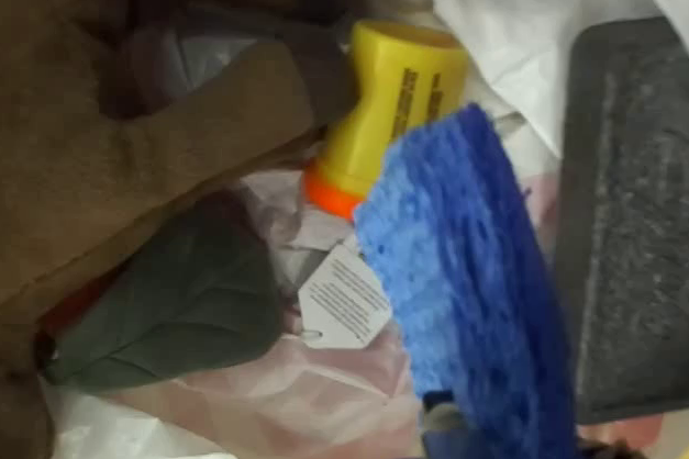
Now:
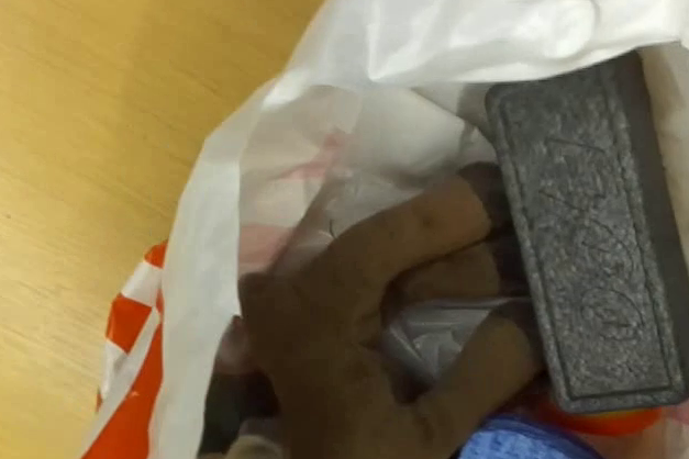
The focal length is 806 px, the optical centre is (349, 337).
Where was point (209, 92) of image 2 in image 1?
out of view
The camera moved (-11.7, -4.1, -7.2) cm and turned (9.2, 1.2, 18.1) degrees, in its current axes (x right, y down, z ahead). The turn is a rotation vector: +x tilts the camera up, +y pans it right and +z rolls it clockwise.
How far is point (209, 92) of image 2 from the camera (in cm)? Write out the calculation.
In image 1: out of view, so can't triangulate
Estimated depth ≈ 33.2 cm
